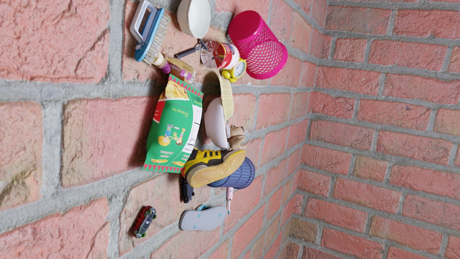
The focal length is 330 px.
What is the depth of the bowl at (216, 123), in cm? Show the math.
Edge pixels: (216, 98), (224, 149)
Real size across the line of sight: about 17.8 cm
Size in pixels = sqrt((224 - 216)^2 + (149 - 98)^2) = 52 px
Depth = focal length * real size / size in pixels = 330 * 17.8 / 52 = 113.0 cm
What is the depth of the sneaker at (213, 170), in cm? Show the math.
Edge pixels: (184, 164), (240, 166)
Real size across the line of sight: about 18.3 cm
Size in pixels = sqrt((240 - 184)^2 + (166 - 164)^2) = 56 px
Depth = focal length * real size / size in pixels = 330 * 18.3 / 56 = 107.8 cm
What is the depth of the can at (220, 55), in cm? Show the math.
Edge pixels: (200, 55), (239, 55)
Real size across the line of sight: about 12.9 cm
Size in pixels = 239 - 200 = 39 px
Depth = focal length * real size / size in pixels = 330 * 12.9 / 39 = 109.2 cm
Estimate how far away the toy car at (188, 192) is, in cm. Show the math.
Edge pixels: (184, 178), (186, 203)
Real size across the line of sight: about 8.4 cm
Size in pixels = sqrt((186 - 184)^2 + (203 - 178)^2) = 25 px
Depth = focal length * real size / size in pixels = 330 * 8.4 / 25 = 110.9 cm
